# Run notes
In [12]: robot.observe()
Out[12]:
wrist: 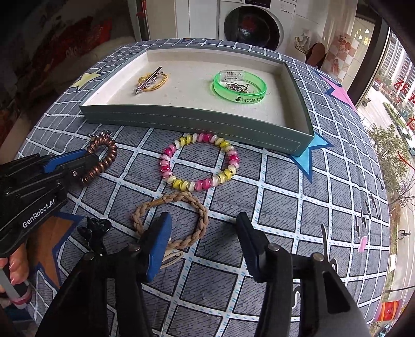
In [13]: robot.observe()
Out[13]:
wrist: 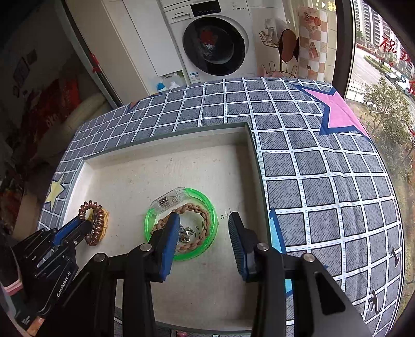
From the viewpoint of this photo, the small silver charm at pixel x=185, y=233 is 0.15 metres away.
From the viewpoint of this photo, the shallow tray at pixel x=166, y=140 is 0.20 metres away.
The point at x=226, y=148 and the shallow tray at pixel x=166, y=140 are 0.08 metres apart.
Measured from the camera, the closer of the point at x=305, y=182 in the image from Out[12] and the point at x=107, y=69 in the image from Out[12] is the point at x=305, y=182 in the image from Out[12].
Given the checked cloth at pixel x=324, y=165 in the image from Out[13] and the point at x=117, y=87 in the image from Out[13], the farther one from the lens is the point at x=117, y=87 in the image from Out[13].
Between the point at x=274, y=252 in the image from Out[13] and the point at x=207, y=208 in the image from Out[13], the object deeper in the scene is the point at x=207, y=208 in the image from Out[13].
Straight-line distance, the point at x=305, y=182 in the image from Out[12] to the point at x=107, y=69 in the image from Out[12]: 0.47 metres.
